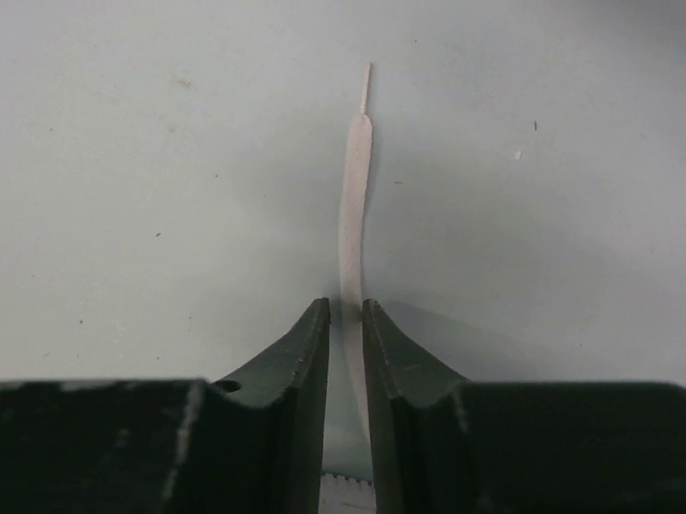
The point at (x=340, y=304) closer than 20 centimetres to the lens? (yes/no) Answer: yes
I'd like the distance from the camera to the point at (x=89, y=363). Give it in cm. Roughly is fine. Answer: The camera is 14 centimetres from the point at (x=89, y=363).
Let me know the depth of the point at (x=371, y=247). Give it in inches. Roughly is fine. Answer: Depth: 6 inches.
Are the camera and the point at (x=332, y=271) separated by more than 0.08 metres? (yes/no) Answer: yes
